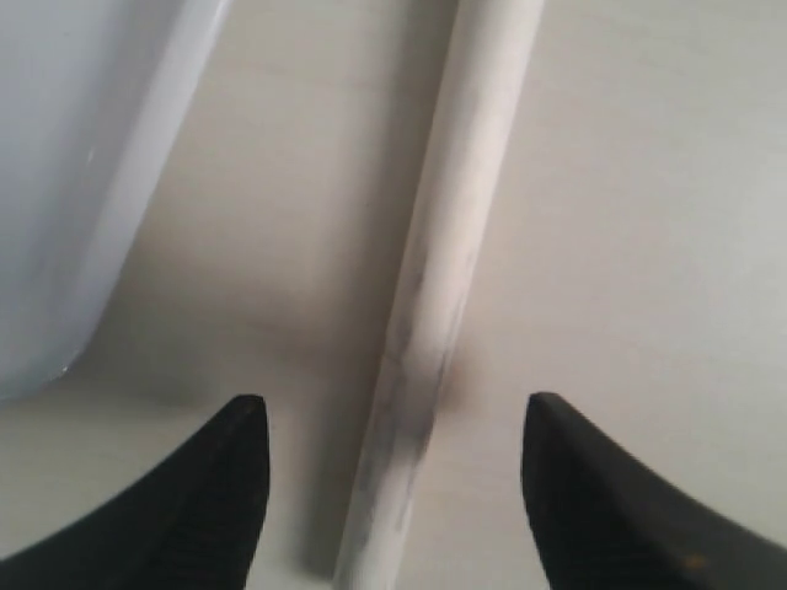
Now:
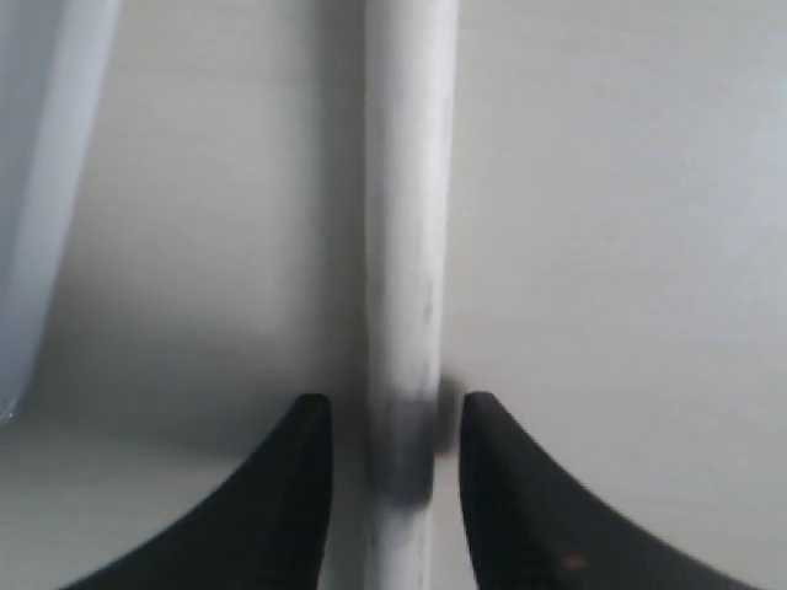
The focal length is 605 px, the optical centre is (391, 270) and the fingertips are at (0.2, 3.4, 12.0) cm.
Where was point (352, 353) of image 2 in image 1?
[371, 338]
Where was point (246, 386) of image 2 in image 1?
[275, 358]
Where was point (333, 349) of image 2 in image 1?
[357, 332]
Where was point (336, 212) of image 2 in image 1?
[383, 209]
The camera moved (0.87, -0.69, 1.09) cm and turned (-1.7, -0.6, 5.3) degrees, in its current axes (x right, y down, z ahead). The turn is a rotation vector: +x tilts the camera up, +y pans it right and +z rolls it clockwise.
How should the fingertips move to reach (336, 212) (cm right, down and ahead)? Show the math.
In image 1: (383, 209)
Lens distortion: small
Corrected for the turn = (383, 209) rotated by (1.7, 0.6, -5.3) degrees = (383, 192)
Disparity in x = 383 − 336 = 47 px
Pixels from centre = 383 − 391 = -8 px
Depth = (focal length × move right − pixels from centre × move ahead) / disparity = (605 × 0.87 − (-8) × 1.09) / 47 = (526.35 − (-8.72)) / 47 = 535.07 / 47 = 11.4 cm
Right of the camera = (x − centre x) × depth / focal length = (336 − 391) × 11.4 / 605 = -1.0 cm
Down from the camera = (y − centre y) × depth / focal length = (212 − 270) × 11.4 / 605 = -1.1 cm
Offset = (right, down, depth) − fingertips = (-1.0, -1.1, 11.4) − (0.2, 3.4, 12.0) = (-1.2, -4.5, -0.6) cm
Between the fingers? no
